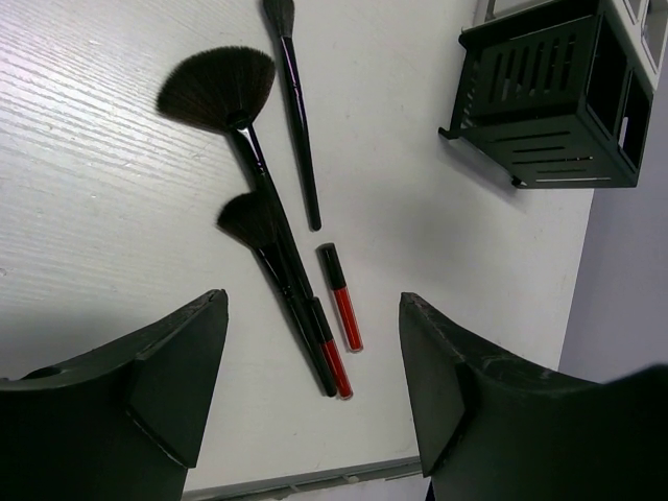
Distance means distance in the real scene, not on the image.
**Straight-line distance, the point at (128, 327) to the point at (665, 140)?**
around 85.9 cm

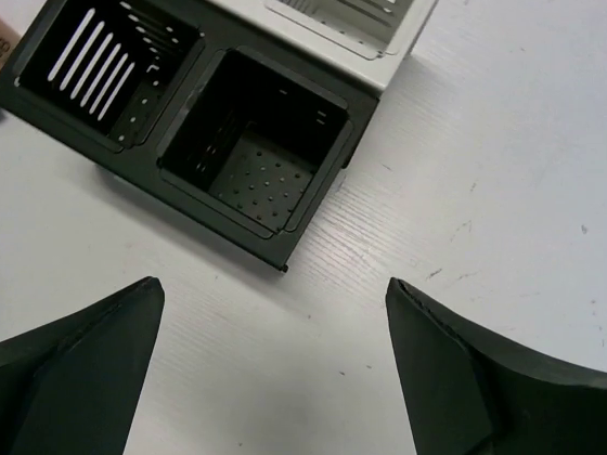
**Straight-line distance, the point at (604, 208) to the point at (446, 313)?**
around 33.0 cm

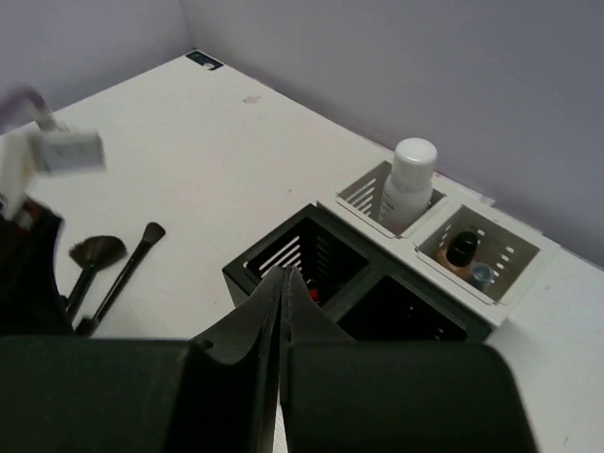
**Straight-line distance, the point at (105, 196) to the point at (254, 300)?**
around 55.4 cm

